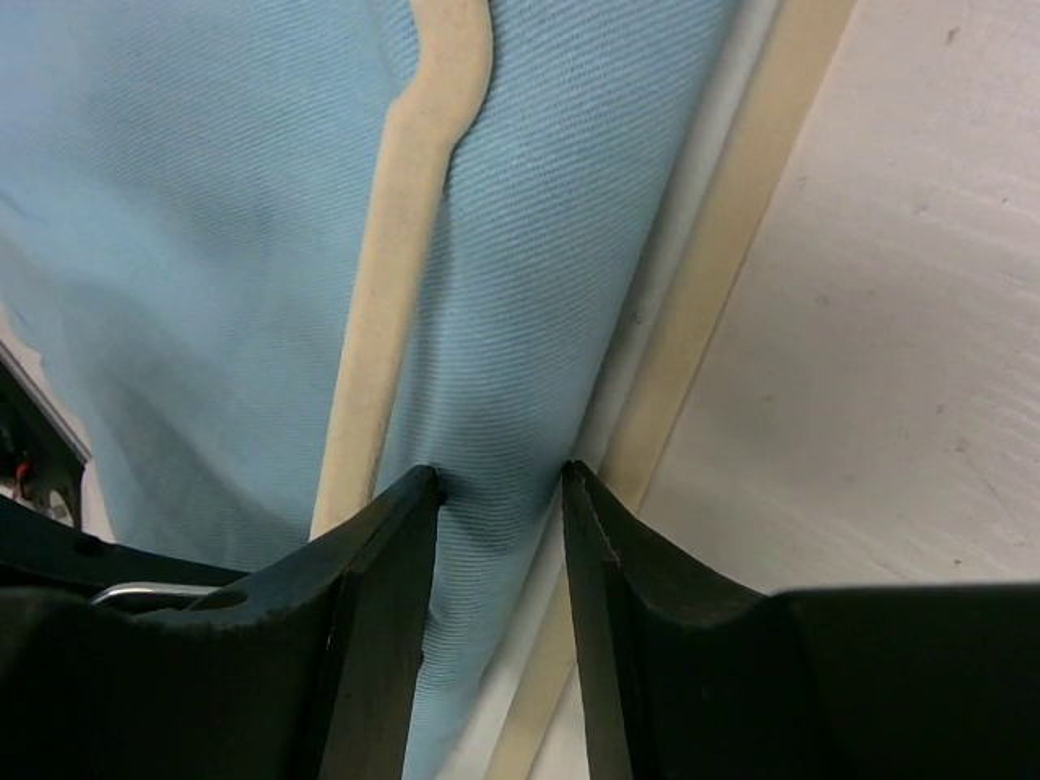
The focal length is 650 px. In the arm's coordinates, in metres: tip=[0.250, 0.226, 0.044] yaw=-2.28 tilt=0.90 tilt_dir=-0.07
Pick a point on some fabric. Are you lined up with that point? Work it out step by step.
Fabric: pixel (189, 142)
Going straight down, the gripper lands at: (500, 477)
Offset right in the image: about -0.106 m
Offset up in the image: about 0.085 m
Image right, in the arm's axes = (cos(yaw), sin(yaw)) = (cos(-2.28), sin(-2.28)) = (-0.651, -0.759)
Image up, in the arm's axes = (-sin(yaw), cos(yaw)) = (0.759, -0.651)
Move = offset right * image right + offset up * image up = -0.106 * (-0.651, -0.759) + 0.085 * (0.759, -0.651) = (0.134, 0.025) m
Goal = tip + move = (0.250, 0.226) + (0.134, 0.025) = (0.384, 0.251) m
Distance to move = sqrt(0.134^2 + 0.025^2) = 0.136 m
Lined up (within 0.02 m)? 0.136 >= 0.02, so no
